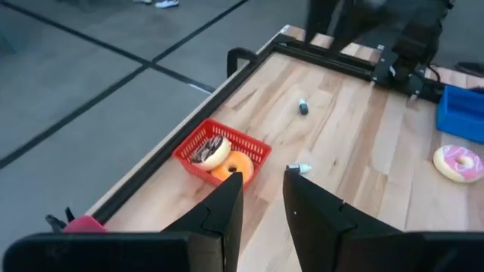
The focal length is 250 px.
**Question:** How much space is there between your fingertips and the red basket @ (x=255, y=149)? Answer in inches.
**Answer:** From the end effector fingertips to the red basket @ (x=255, y=149) it is 14.7 inches.

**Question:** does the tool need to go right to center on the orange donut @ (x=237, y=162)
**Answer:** nope

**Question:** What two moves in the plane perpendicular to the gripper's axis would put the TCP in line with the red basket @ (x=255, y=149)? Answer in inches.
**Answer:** The alignment correction needed for the red basket @ (x=255, y=149) in the gripper's frame is 0.5 inches right and 5.1 inches down.

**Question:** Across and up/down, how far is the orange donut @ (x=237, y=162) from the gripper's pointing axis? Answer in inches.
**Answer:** To center the orange donut @ (x=237, y=162) on the tool axis, the gripper moves 0.9 inches left and 5.9 inches down.

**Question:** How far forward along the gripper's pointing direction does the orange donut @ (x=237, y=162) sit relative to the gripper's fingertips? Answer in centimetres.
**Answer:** The gripper's remaining advance to be level with the orange donut @ (x=237, y=162) is 33.2 centimetres.

